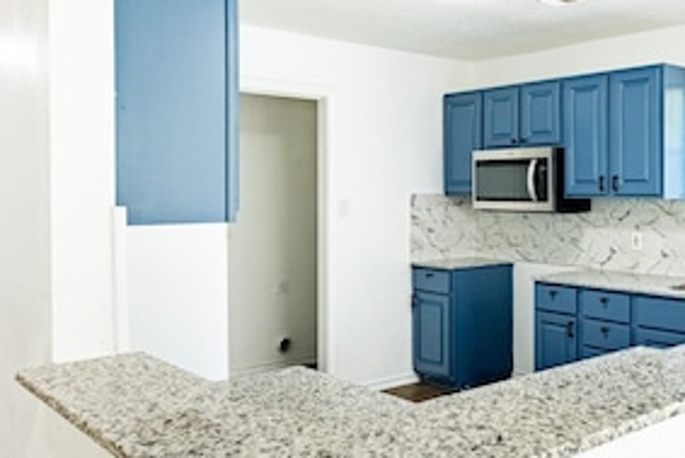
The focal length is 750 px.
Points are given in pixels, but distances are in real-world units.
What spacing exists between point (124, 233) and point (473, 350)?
12.6 ft

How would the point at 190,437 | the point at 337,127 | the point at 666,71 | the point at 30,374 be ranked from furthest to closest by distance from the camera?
the point at 337,127
the point at 666,71
the point at 30,374
the point at 190,437

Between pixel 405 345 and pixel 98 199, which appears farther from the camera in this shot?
pixel 405 345

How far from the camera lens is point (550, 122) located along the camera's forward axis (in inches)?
185

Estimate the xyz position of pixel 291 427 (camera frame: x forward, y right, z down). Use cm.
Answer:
(105, -6, 26)

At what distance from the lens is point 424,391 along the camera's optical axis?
210 inches

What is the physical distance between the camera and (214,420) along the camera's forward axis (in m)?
1.11

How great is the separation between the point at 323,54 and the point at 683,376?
165 inches

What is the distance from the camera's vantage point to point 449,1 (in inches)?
155

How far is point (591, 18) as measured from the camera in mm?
4160

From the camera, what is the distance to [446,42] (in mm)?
5042

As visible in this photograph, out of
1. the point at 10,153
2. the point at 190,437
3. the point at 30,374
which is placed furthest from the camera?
the point at 10,153

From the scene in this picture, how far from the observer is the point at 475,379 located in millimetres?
5168

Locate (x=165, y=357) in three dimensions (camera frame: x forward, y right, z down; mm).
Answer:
(2021, -421, 317)

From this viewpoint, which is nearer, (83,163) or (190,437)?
(190,437)

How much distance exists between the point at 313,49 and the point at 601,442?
14.3 ft

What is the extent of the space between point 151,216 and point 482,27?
325 cm

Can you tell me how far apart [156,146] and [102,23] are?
1.00ft

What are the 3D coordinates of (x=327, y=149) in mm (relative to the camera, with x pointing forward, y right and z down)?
(5159, -68, -543)

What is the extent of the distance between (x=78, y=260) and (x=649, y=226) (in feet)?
12.3

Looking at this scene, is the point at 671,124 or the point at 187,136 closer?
the point at 187,136

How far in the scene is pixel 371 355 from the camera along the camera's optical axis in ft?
17.5

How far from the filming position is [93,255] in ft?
5.38
